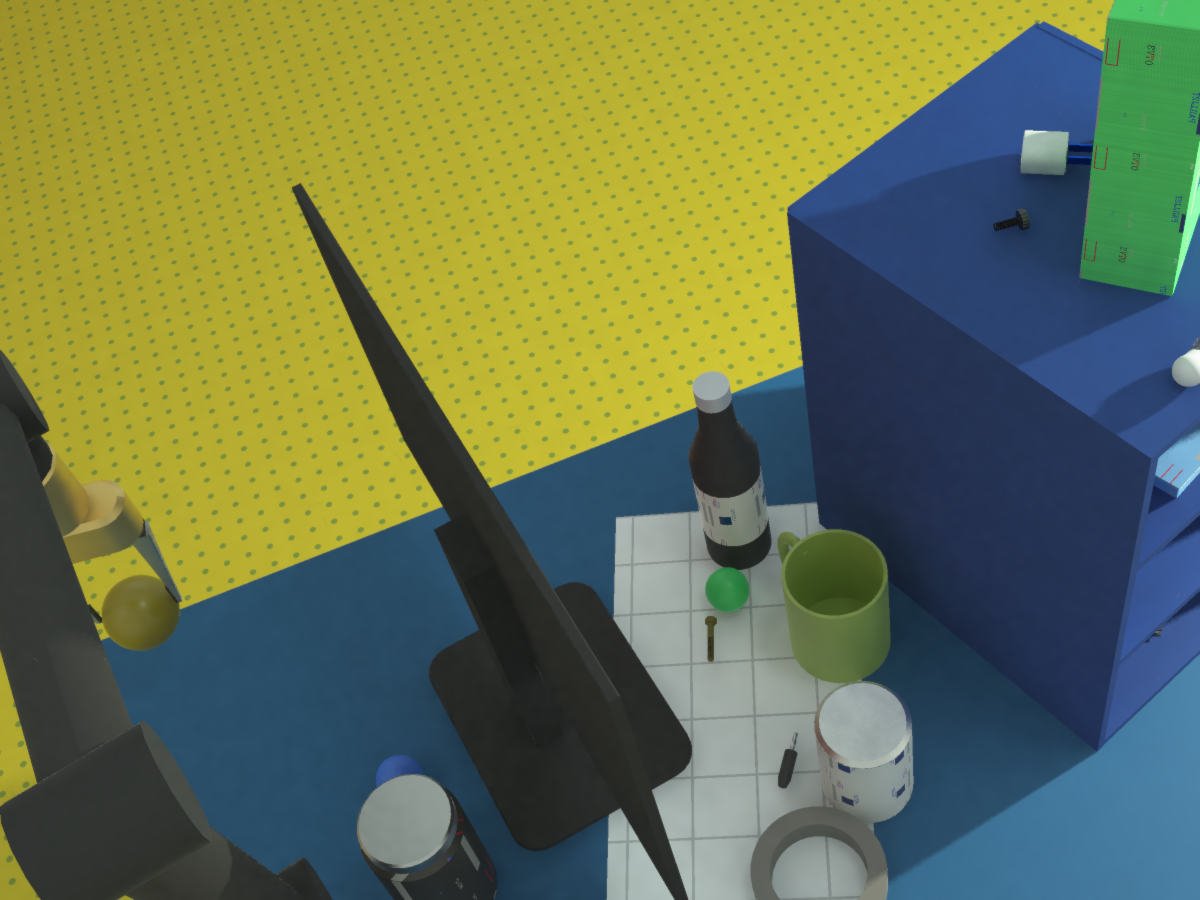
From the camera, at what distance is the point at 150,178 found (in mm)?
3320

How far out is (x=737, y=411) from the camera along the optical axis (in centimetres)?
153.4

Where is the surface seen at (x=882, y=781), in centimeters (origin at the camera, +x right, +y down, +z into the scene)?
(21.7, 25.4, 119.6)

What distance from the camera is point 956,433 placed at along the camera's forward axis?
1124 millimetres

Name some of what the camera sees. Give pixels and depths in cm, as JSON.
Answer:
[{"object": "plug", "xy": [1050, 153], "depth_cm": 108.6}, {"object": "ball", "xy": [140, 613], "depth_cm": 134.7}]

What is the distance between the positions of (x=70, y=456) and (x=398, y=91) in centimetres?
106.6

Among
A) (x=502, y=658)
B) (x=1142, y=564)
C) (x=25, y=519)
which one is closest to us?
(x=25, y=519)

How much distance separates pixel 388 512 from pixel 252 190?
0.932 m

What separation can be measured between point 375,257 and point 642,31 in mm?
792

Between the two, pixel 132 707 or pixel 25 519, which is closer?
pixel 25 519

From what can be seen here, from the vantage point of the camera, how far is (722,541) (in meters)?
1.390

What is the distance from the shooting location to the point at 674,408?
2.704m

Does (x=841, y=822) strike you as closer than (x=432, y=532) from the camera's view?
Yes

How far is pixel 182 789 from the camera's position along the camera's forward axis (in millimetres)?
762

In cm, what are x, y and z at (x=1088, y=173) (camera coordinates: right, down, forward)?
(34.4, -19.4, 109.7)

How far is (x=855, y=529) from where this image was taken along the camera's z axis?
1380mm

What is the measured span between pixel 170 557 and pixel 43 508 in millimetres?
1780

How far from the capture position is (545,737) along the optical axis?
133.2 centimetres
